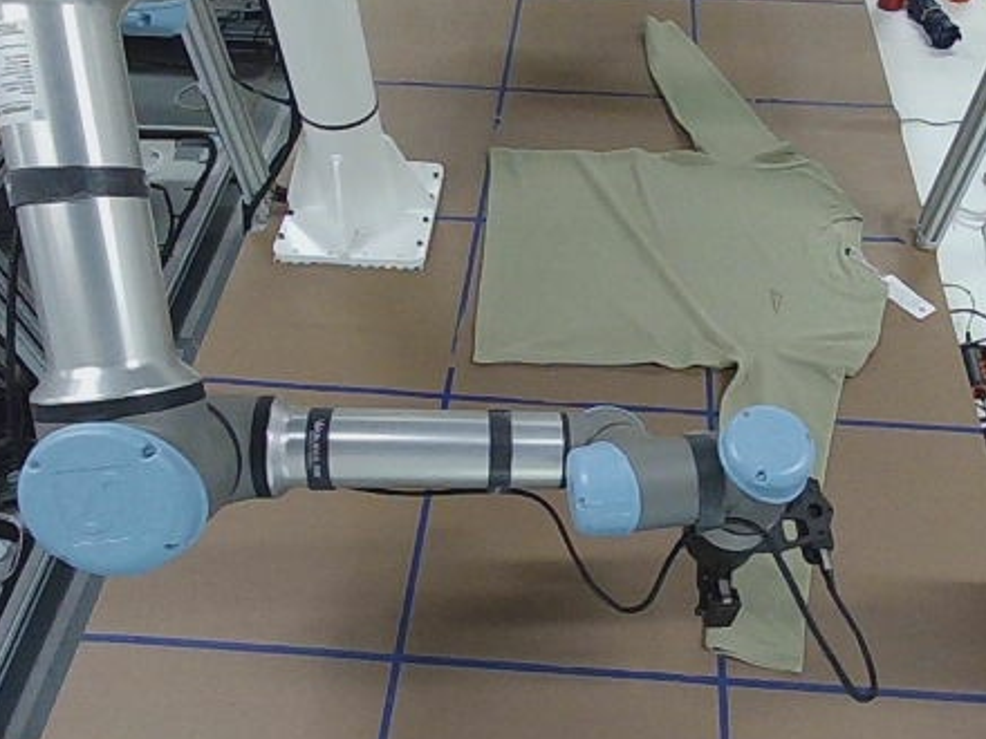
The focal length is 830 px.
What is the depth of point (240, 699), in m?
0.992
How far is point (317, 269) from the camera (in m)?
1.404
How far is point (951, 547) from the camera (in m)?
1.111
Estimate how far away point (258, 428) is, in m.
0.723
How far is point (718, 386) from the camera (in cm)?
126.2
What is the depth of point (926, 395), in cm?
125.7
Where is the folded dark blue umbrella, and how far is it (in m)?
(922, 5), 2.044 m
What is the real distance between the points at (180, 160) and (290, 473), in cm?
238.4
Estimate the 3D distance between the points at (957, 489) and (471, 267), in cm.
83.0
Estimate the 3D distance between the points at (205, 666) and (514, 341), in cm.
63.5
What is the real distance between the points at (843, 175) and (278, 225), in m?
1.039
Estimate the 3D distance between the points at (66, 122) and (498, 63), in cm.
136.8
